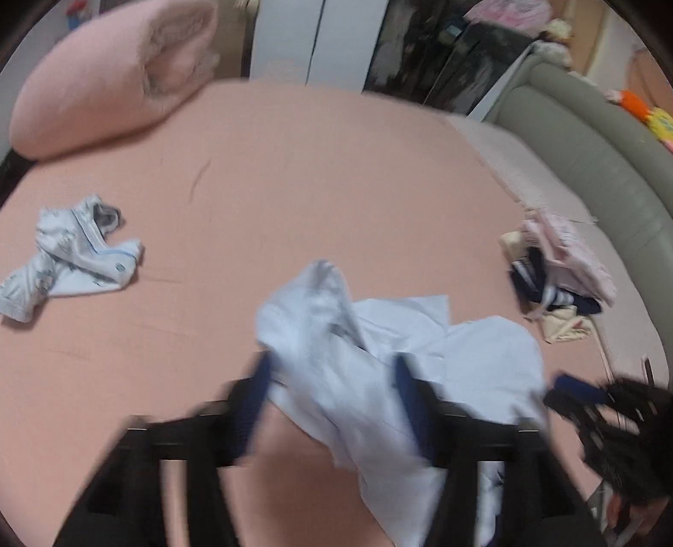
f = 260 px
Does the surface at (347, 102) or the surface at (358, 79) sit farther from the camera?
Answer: surface at (358, 79)
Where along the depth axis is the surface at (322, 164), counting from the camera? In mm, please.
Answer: 462
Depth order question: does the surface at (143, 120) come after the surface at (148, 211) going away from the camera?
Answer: yes
